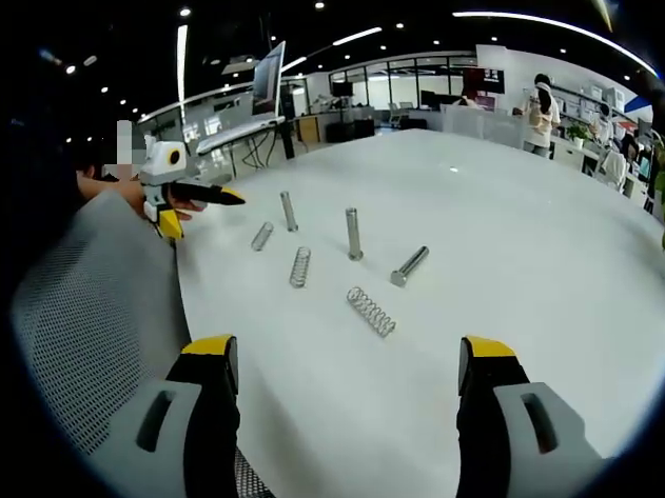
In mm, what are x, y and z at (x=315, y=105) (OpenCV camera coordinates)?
(-455, -3605, 4789)

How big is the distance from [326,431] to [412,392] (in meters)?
0.064

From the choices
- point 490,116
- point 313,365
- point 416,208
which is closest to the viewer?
point 313,365

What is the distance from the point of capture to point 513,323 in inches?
5.55

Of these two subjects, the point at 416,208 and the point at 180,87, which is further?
the point at 180,87

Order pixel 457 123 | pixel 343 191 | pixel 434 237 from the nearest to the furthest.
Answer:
pixel 434 237 → pixel 343 191 → pixel 457 123

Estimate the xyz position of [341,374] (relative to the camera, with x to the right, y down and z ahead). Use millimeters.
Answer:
(6, 92, 146)

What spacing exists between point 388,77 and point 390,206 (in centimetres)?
586.7

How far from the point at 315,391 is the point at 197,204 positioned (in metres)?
0.323

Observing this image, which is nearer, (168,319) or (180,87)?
(168,319)

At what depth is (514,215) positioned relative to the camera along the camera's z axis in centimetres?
27.2

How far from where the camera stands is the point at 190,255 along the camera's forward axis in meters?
0.312

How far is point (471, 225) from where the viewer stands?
0.267 m

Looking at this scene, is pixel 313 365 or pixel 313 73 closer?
pixel 313 365

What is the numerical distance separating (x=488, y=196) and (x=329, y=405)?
1.354 ft

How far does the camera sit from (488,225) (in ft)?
0.856

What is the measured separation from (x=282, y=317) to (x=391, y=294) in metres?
0.103

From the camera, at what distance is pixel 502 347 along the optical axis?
0.203 ft

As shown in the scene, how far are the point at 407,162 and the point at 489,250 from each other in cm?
38.2

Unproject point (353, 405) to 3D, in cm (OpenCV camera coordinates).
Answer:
(1.3, 10.7, 12.4)

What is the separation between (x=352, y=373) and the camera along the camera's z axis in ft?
0.475

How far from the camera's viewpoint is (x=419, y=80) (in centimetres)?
377.1

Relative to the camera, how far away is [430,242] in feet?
0.829
